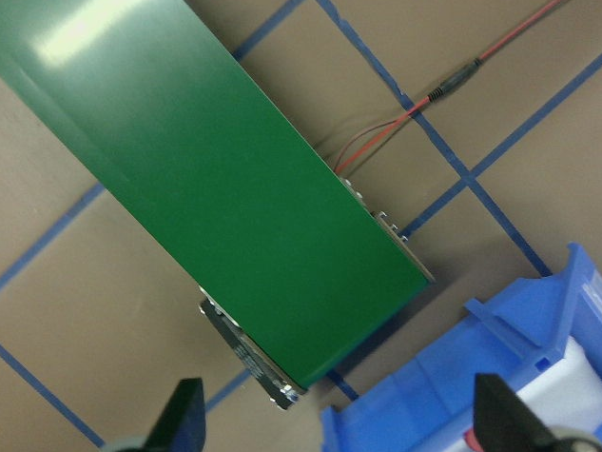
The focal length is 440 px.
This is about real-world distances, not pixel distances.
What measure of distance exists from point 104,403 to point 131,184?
10.27 inches

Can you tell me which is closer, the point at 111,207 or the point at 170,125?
the point at 170,125

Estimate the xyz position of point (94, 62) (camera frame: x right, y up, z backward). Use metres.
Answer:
(-0.162, 0.128, -0.347)

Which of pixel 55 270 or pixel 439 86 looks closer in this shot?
pixel 439 86

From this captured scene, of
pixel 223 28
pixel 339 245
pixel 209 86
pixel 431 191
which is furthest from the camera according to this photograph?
pixel 431 191

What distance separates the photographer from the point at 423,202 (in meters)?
0.440

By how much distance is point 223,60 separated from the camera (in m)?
0.346

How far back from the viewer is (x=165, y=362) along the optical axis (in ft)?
1.529

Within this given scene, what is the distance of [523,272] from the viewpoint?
0.452 metres

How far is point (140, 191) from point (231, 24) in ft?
0.590

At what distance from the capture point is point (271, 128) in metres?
0.355

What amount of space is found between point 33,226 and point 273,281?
0.840ft

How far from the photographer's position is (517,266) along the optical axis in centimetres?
45.1

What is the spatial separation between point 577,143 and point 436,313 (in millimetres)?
218

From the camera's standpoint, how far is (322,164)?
1.180ft

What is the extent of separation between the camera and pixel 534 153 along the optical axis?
17.03 inches

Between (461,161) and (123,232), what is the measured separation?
34.3cm

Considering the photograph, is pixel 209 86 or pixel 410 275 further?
pixel 410 275

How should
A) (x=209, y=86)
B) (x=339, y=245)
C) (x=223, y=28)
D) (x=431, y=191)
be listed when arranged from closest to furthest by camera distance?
1. (x=209, y=86)
2. (x=339, y=245)
3. (x=223, y=28)
4. (x=431, y=191)

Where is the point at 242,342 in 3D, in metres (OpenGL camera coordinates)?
(-0.054, -0.106, -0.404)

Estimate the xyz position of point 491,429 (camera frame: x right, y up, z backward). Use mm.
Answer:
(57, -61, -131)

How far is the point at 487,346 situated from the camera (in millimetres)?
390

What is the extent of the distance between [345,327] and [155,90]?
25.1 cm
